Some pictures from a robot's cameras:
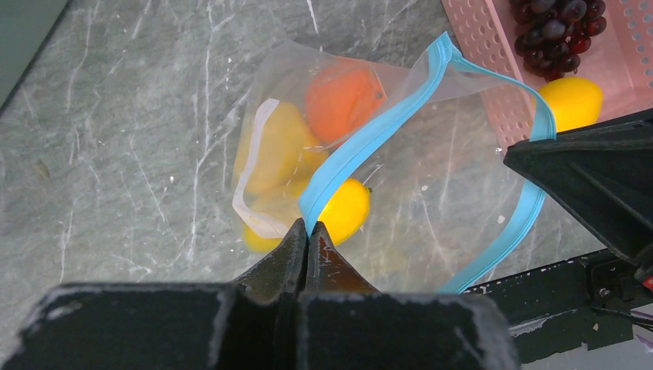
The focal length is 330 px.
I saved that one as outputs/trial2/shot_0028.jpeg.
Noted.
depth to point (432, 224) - 397 millimetres
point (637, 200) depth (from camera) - 148 millimetres
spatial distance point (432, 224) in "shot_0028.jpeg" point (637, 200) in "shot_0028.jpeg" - 253 millimetres
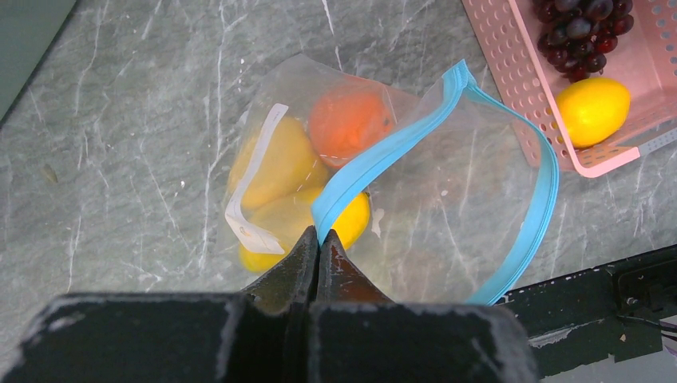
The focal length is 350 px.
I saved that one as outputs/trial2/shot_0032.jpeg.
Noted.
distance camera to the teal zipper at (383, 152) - 135 millimetres
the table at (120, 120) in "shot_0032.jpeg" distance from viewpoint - 354 millimetres
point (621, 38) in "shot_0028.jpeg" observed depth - 398 millimetres
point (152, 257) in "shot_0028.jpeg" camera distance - 366 millimetres
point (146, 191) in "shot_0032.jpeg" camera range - 361 millimetres
